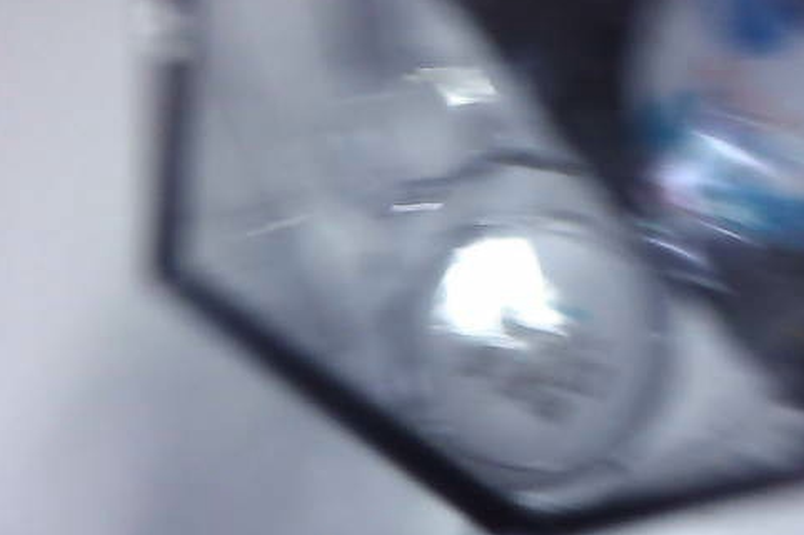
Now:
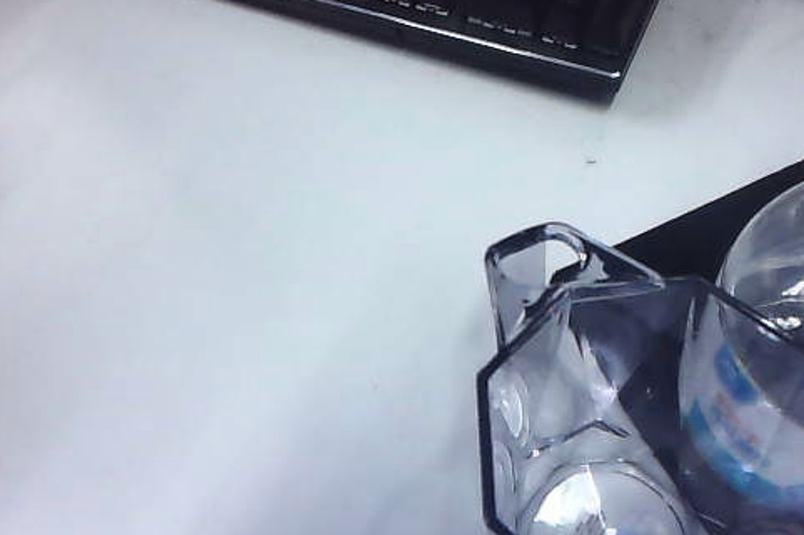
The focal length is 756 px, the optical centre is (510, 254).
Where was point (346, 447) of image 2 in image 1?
[107, 251]
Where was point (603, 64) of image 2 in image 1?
out of view
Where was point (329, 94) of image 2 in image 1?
out of view
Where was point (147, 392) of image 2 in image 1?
out of view
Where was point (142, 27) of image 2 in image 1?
out of view
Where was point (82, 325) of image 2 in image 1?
out of view
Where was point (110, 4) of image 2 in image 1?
out of view
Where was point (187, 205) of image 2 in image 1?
out of view
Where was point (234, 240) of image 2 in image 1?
out of view
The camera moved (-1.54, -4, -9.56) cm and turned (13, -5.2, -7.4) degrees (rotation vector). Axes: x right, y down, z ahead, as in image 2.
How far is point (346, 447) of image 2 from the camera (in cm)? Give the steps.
Match in image 1: (107, 251)
Lens distortion: small
Corrected for the turn = (107, 251) rotated by (-13, 5.2, 7.4) degrees = (178, 374)
Disparity in x = 178 - 346 = -168 px
Pixels from centre = 178 - 510 = -332 px
Depth = (focal length * move right - pixels from centre * move ahead) / disparity = (756 * (-1.54) - (-332) * (-9.56)) / (-168) = (-1164.24 - 3173.92) / (-168) = -4338.16 / (-168) = 25.8 cm
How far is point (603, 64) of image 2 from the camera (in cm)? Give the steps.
Match in image 1: out of view, so can't triangulate
Depth by eye: about 32.5 cm
